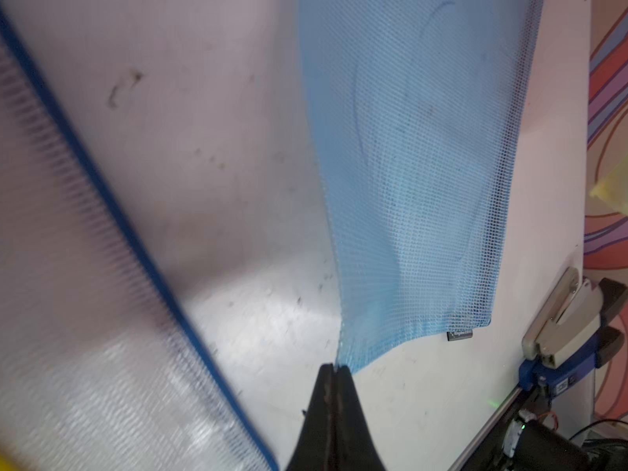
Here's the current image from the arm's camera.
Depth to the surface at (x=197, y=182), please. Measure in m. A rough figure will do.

0.12

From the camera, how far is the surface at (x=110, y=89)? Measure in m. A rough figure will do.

0.10

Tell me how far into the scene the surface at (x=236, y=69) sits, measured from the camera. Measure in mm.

120

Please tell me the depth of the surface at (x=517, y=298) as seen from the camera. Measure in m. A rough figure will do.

0.28

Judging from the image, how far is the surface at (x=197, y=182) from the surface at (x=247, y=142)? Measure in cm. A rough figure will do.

3

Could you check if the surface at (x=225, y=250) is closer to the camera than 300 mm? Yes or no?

yes

